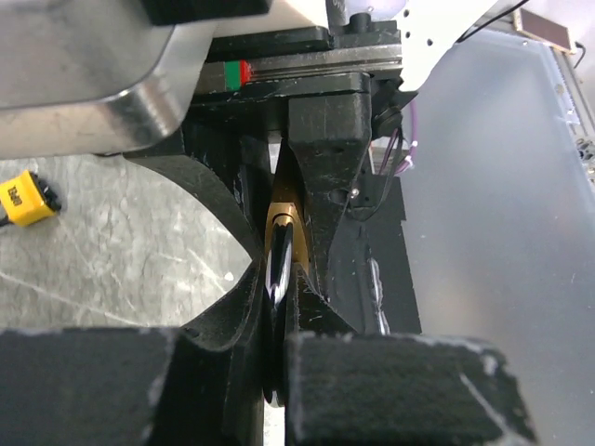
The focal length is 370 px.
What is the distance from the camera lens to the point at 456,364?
3.3cm

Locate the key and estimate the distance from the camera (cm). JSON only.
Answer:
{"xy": [277, 270], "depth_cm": 12.1}

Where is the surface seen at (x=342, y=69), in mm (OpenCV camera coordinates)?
(12, -39, 90)

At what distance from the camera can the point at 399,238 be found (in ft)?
1.559

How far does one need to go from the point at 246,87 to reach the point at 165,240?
338 mm

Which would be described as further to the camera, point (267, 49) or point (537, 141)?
point (537, 141)

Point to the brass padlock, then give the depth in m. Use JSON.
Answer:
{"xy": [283, 219], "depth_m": 0.131}

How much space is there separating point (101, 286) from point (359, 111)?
362 mm

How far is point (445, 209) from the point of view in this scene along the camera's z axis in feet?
1.684

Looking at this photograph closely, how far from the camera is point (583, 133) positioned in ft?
2.158

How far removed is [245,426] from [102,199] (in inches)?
15.48

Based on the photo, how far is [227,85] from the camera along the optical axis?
9.2 cm

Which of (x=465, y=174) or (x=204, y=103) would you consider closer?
(x=204, y=103)

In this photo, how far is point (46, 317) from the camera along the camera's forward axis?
1.135 ft

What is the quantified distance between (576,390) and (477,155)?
0.349m

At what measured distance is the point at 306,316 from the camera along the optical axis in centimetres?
8.7

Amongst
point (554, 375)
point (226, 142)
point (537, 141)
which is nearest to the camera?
point (226, 142)

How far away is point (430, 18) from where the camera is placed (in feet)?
1.062

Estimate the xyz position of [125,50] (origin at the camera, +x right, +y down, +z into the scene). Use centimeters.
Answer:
(-2.0, -2.1, 4.3)
